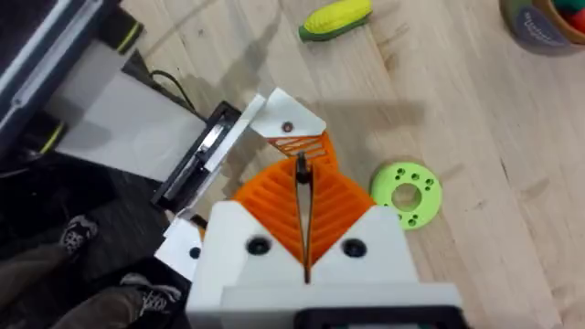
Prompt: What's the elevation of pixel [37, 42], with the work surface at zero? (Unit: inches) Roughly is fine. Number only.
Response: 12

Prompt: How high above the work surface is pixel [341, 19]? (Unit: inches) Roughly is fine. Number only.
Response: 1

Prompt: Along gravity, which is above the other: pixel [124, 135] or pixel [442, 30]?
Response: pixel [124, 135]

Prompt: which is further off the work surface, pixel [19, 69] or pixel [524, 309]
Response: pixel [19, 69]

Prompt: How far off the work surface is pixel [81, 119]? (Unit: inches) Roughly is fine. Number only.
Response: 11

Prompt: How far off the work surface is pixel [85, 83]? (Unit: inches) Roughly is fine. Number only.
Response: 11

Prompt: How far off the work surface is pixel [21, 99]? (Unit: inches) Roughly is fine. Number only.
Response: 12

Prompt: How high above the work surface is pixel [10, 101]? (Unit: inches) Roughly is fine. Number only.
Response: 12

